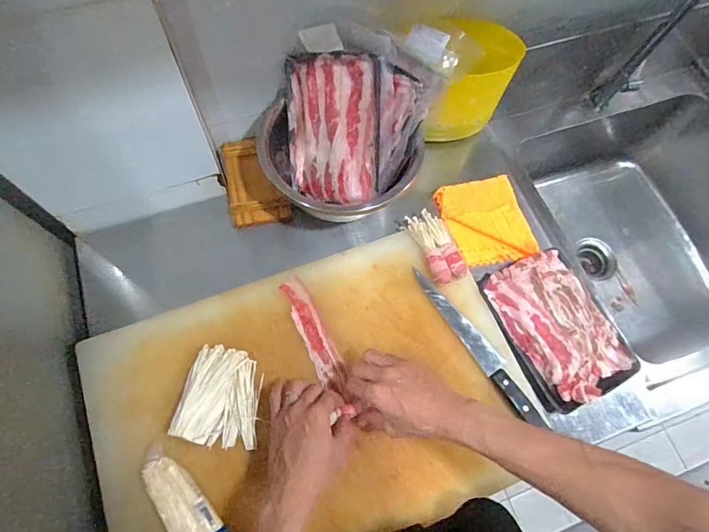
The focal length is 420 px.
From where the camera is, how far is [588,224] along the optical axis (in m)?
1.106

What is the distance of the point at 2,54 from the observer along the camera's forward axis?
16.35 inches

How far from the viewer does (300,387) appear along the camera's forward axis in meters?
0.537

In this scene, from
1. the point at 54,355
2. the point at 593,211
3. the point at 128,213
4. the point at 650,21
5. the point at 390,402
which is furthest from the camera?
the point at 593,211

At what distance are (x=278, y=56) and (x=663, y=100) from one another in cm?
94.4

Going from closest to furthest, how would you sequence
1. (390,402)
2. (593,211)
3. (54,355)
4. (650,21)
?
(390,402)
(54,355)
(650,21)
(593,211)

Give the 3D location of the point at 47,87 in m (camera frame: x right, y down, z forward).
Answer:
(-0.354, -0.205, 0.466)

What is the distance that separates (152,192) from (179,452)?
1.273ft

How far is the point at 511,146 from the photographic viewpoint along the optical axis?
2.770 feet

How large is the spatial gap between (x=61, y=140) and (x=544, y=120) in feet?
2.919

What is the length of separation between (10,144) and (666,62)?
131.3cm

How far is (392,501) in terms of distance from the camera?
1.818ft

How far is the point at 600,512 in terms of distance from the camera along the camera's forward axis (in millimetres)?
380

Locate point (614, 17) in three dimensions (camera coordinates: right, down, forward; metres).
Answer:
(0.476, -0.456, 0.791)

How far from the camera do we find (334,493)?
54.1cm

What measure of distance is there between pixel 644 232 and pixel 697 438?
750 millimetres

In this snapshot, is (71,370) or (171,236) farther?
(171,236)

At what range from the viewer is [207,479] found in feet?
1.749

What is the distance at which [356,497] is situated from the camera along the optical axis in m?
0.546

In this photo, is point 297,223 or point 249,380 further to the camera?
point 297,223

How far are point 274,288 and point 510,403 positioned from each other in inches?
14.81

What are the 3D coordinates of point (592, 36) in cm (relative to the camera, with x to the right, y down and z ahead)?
(44.8, -43.4, 81.0)
